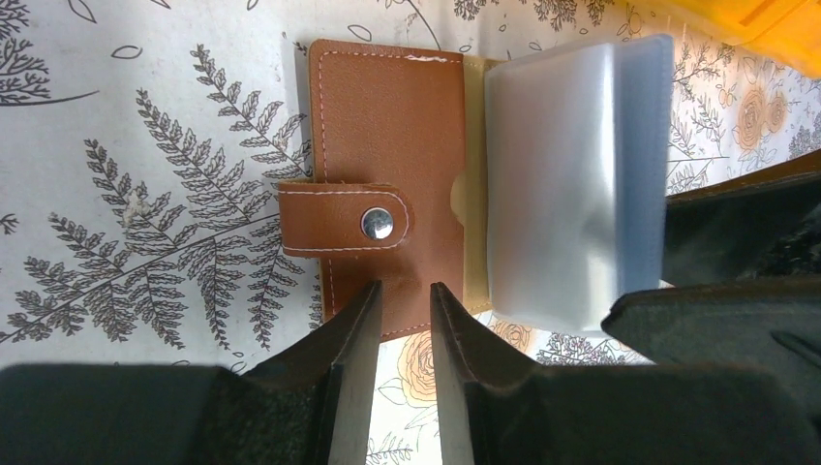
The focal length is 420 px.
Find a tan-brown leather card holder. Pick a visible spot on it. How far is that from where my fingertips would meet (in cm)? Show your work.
Where the fingertips would meet: at (406, 289), depth ≈ 14.9 cm
Tan-brown leather card holder: at (391, 131), depth ≈ 13.9 cm
Forward = object depth − fingertip depth = 13.9 − 14.9 = -1.0 cm
Right of the fingertips ≈ -0.5 cm
Down from the fingertips ≈ -5.4 cm
Straight-line distance = √(forward² + right² + down²) = √((-1.0)² + (-0.5)² + (-5.4)²) = 5.5 cm
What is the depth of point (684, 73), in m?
0.24
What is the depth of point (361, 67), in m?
0.13
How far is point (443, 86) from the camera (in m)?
0.15
